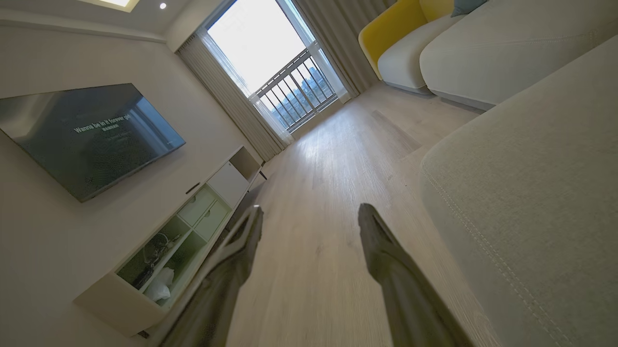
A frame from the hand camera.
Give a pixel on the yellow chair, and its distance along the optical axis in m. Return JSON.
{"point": [391, 29], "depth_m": 2.38}
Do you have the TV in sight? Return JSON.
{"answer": true}
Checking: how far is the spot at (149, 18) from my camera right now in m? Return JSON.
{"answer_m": 2.87}
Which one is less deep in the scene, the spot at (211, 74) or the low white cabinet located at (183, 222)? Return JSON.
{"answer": "low white cabinet located at (183, 222)"}
